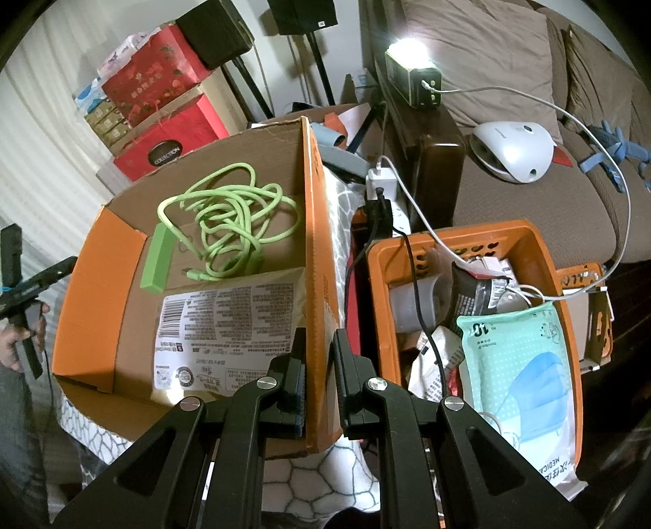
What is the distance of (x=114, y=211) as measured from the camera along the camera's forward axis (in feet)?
0.859

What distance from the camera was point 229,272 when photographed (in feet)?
0.734

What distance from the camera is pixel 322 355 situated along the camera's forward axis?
0.334 ft

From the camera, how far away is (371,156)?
537 mm

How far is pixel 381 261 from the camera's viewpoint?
11.69 inches

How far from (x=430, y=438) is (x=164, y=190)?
33.4 cm

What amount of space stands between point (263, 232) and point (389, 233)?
193 mm

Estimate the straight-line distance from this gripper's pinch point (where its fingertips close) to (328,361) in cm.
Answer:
2.1

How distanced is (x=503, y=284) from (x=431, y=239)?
0.340ft

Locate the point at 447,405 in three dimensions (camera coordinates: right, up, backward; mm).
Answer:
(41, -43, -64)

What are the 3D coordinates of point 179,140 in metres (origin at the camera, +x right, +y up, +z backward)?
(-0.373, 0.345, -0.522)

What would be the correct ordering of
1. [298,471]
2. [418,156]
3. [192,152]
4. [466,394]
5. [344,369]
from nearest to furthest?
[344,369], [298,471], [466,394], [192,152], [418,156]

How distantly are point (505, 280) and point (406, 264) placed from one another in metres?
0.129

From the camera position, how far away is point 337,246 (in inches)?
10.64

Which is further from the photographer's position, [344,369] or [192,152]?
[192,152]

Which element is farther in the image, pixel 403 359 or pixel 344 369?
pixel 403 359

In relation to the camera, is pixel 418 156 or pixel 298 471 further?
pixel 418 156

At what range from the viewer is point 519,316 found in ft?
0.660

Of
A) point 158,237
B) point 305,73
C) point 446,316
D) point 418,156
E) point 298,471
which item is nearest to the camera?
point 298,471

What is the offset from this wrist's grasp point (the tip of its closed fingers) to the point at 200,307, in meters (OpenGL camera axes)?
(-0.087, 0.010, -0.036)

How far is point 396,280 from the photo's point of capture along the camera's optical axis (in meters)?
0.323

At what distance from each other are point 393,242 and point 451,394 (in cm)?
18.5

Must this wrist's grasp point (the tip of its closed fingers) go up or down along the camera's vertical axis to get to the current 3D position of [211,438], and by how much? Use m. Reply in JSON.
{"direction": "down", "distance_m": 0.018}

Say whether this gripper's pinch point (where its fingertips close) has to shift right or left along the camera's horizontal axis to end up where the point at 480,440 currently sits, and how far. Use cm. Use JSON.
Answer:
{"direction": "right", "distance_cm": 4.5}

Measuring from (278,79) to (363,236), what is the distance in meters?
0.866

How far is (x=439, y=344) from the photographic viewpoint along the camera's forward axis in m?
0.235

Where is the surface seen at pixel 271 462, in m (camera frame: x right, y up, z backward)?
(-0.038, -0.150, -0.151)
